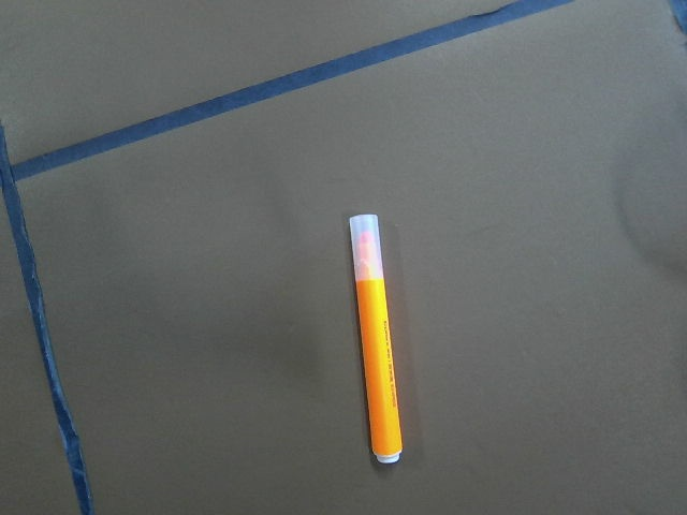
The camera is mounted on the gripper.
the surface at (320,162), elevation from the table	0.0 cm.
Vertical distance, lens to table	28.1 cm.
